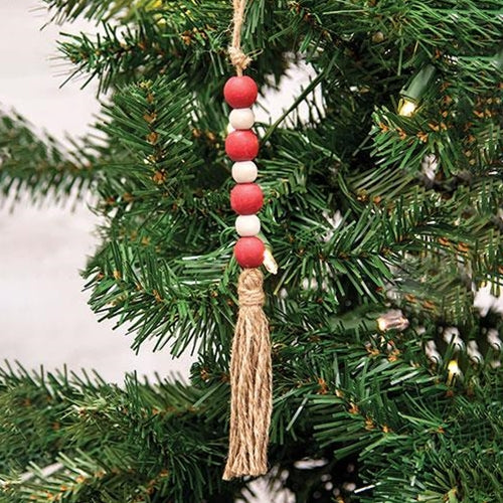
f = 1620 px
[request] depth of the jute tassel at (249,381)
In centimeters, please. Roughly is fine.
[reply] 83
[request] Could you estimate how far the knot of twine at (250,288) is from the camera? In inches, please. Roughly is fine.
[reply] 33
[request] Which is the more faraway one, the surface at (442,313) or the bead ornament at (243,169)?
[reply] surface at (442,313)
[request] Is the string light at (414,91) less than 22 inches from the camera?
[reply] Nope
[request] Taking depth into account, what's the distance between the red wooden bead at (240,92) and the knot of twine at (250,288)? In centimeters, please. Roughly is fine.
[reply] 10
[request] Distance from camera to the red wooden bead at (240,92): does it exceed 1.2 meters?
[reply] Nope
